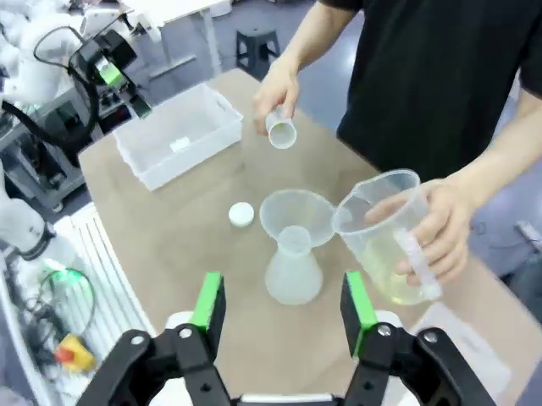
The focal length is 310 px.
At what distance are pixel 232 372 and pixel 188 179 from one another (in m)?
0.440

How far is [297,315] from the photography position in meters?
0.523

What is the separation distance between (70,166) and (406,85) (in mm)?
2047

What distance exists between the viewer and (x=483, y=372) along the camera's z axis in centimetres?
42.0

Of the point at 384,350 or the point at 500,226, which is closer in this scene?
the point at 384,350

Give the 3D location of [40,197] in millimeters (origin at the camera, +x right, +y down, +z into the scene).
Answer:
(-1601, -72, 1687)

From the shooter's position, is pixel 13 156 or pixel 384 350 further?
pixel 13 156

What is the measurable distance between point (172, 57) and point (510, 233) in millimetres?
3317

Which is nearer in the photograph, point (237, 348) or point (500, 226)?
point (237, 348)

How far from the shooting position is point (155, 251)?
604 mm

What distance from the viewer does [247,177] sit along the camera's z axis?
0.699m

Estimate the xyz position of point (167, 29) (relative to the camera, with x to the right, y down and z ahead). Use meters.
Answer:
(-1.304, -2.228, 3.206)

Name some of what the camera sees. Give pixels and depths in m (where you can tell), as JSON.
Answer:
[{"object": "clear handled beaker", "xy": [385, 233]}, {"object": "white round cap", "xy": [240, 213], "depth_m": 0.631}, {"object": "clear funnel", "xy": [291, 215]}, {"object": "measuring cylinder", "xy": [280, 128]}, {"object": "frosted conical flask", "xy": [291, 273], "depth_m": 0.477}]

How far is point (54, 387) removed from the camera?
0.544 m

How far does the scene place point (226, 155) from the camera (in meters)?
0.742

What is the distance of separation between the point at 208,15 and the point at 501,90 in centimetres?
170.5

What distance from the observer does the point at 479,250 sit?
1.487 metres

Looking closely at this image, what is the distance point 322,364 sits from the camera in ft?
1.542
